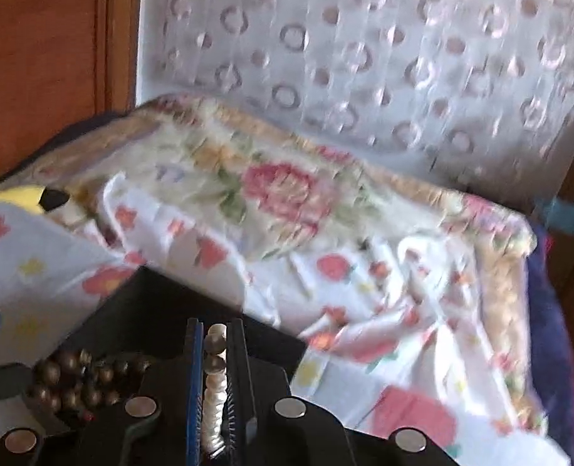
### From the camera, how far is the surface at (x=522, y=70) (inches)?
58.8 in

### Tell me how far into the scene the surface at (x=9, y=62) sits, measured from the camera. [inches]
28.1 in

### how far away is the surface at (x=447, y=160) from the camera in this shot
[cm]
186.8 cm

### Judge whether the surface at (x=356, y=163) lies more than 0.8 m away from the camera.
yep

